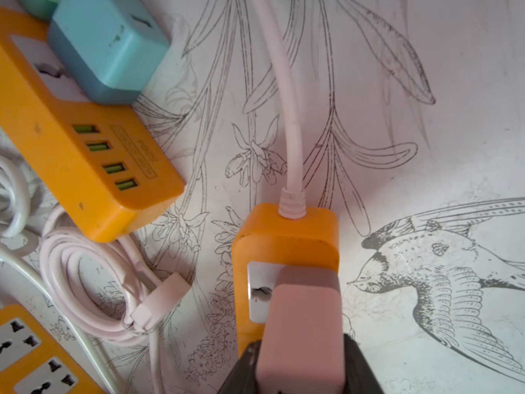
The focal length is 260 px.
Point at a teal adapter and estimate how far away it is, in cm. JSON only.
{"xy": [106, 44], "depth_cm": 12.3}
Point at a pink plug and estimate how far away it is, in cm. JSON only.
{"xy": [300, 335], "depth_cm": 7.9}
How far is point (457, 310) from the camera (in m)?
0.14
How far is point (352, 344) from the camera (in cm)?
8.9
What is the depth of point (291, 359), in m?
0.07
